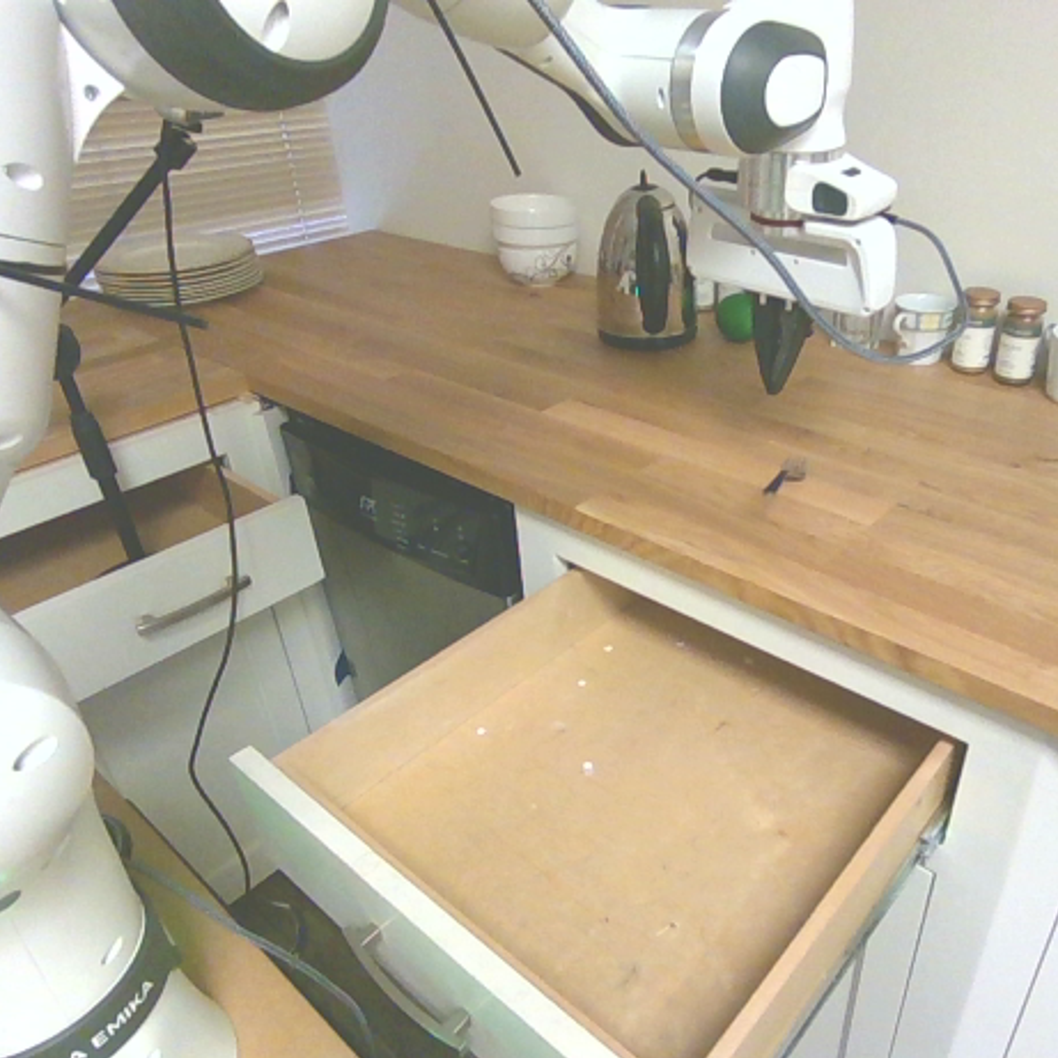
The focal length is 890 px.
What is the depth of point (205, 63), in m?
0.317
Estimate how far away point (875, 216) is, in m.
0.706
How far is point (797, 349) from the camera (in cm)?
82.1
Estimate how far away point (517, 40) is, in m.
0.488
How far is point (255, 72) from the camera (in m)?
0.322
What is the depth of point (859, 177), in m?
0.696
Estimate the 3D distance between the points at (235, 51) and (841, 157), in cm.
52.0
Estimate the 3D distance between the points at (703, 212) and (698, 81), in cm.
19.0
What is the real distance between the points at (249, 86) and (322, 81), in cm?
2.7
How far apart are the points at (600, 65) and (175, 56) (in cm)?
39.9
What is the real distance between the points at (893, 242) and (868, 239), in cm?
3.3
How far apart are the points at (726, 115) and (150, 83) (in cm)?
37.7
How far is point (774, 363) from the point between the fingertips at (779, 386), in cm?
2.7
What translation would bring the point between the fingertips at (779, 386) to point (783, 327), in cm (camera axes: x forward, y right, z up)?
-4.7, -0.3, 4.5
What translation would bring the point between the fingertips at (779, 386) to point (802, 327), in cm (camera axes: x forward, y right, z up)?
-4.6, 1.4, 4.5
